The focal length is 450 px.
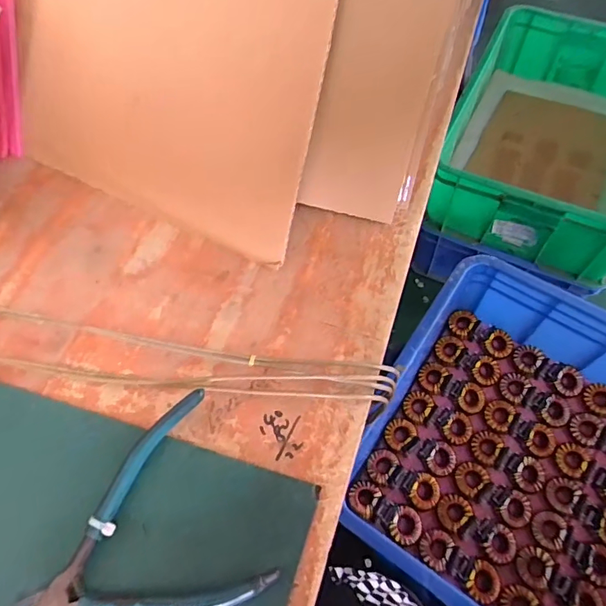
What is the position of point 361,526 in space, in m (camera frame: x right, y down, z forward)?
(0.065, 0.241, 0.512)

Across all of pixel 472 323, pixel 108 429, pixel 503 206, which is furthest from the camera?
pixel 503 206

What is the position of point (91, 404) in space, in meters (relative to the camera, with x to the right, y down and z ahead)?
(-0.149, 0.070, 0.334)

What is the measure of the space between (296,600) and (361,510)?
1.277ft

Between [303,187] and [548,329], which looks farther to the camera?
[548,329]

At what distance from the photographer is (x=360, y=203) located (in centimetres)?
38.3

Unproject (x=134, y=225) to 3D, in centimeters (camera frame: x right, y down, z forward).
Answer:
(-14.8, -7.0, 40.3)

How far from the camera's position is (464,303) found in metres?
0.75

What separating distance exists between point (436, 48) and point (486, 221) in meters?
0.63

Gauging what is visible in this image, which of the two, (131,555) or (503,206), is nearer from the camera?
(131,555)

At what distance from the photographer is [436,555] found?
24.02 inches

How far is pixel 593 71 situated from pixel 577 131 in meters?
0.25

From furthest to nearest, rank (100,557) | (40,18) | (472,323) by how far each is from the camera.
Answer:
(472,323), (40,18), (100,557)

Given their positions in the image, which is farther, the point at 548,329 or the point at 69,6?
the point at 548,329

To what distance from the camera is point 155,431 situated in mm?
310

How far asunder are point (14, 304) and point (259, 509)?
0.25 metres

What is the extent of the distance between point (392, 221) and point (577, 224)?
55.2cm

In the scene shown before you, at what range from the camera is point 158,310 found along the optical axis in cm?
36.4

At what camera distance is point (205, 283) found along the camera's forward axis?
37.3cm

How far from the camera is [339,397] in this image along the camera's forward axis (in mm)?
323

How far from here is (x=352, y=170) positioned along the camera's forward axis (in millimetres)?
370

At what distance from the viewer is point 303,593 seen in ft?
0.90

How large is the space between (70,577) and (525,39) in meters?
1.31
